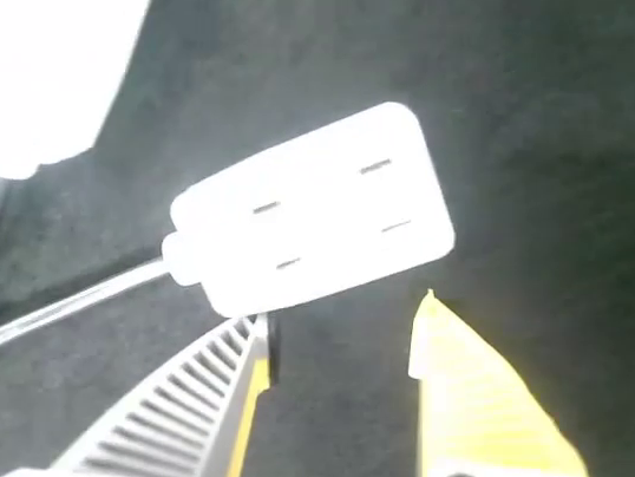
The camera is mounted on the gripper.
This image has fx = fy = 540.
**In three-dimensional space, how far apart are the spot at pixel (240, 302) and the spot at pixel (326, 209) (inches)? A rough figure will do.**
about 1 inch

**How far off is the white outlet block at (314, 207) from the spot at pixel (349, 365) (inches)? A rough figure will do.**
about 2 inches

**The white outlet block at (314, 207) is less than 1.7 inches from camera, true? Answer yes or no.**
no

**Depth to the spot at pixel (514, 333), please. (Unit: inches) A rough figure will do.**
about 5 inches

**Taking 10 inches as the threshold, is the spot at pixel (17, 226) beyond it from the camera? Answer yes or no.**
no

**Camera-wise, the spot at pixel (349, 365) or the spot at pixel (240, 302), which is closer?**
the spot at pixel (240, 302)

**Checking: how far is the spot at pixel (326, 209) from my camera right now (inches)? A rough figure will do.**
about 4 inches

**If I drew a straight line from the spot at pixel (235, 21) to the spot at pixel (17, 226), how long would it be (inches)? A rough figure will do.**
about 3 inches

